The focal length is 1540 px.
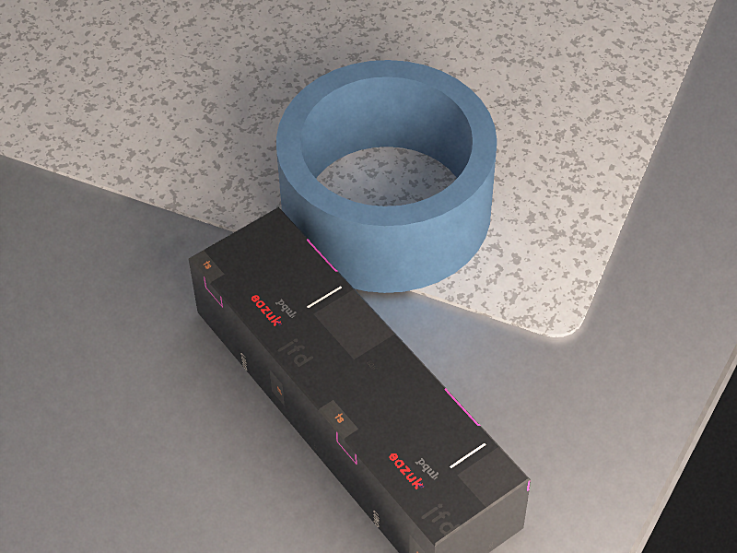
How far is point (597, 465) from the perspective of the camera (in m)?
0.639

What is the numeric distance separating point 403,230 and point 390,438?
99 mm

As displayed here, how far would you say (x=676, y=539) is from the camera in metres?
1.479

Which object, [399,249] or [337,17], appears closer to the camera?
[399,249]

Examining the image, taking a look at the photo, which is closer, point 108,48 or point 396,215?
point 396,215

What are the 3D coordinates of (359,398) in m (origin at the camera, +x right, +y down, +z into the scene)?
(-0.003, 0.048, 0.611)

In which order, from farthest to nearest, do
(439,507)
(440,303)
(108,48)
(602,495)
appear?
(108,48) > (440,303) > (602,495) > (439,507)

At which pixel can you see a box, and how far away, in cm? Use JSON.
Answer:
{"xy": [357, 393], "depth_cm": 61.2}

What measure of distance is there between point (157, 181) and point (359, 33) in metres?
0.136

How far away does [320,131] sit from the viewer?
0.709m

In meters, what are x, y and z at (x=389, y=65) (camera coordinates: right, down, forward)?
(0.009, -0.096, 0.707)

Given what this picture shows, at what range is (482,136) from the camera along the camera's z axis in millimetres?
680

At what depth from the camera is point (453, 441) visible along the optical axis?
0.599 meters

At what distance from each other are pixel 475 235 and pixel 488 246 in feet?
0.056

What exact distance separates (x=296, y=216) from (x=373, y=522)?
142 millimetres

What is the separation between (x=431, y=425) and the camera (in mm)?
603

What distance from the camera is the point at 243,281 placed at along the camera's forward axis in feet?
2.119

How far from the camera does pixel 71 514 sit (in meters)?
0.628
